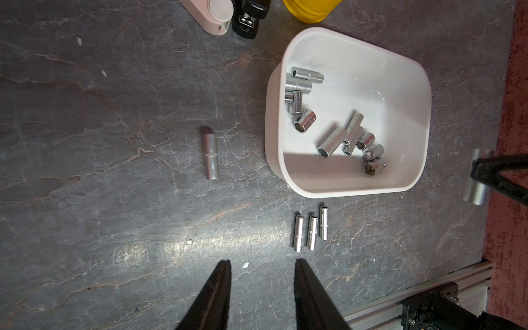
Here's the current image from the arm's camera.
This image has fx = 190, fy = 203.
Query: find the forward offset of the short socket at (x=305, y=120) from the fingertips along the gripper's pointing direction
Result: 17.9 cm.
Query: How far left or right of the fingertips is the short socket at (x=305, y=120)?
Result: Right by 5.7 cm.
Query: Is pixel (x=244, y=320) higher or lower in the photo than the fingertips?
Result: Lower.
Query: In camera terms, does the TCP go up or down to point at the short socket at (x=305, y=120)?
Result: Up.
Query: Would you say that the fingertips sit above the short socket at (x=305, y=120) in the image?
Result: No.
